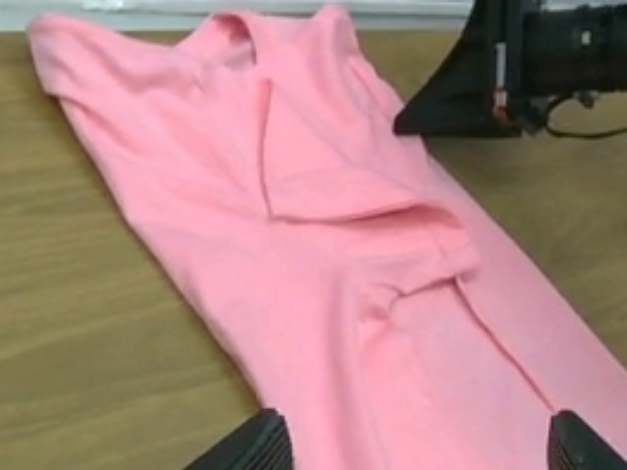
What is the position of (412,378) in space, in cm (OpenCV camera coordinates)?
(5.7, 8.3, 53.1)

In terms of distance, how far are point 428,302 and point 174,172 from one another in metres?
0.171

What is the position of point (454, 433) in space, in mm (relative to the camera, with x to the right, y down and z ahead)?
(80, 113, 516)

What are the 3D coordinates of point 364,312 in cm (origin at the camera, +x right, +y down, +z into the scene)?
(3.1, 4.6, 55.2)

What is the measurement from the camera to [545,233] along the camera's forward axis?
2.188 feet

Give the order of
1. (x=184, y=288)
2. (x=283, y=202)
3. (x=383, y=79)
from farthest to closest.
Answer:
(x=383, y=79), (x=283, y=202), (x=184, y=288)

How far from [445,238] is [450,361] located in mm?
99

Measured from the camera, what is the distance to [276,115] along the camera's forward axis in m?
0.636

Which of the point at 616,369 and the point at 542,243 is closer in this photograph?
the point at 616,369

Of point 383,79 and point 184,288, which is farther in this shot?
point 383,79

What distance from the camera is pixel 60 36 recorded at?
0.581 metres

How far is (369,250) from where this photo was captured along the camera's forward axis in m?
0.591

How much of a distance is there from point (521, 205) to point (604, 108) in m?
0.196

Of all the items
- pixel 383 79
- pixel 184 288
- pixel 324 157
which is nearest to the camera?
pixel 184 288

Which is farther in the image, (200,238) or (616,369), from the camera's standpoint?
(616,369)

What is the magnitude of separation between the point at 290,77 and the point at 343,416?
0.887 feet

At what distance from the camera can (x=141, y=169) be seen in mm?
559

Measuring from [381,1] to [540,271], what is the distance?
0.288 m

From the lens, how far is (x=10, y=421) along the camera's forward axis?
1.437ft

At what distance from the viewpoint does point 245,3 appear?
0.726m

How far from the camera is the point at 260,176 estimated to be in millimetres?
599

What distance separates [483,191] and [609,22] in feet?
0.506

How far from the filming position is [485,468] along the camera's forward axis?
0.506 m
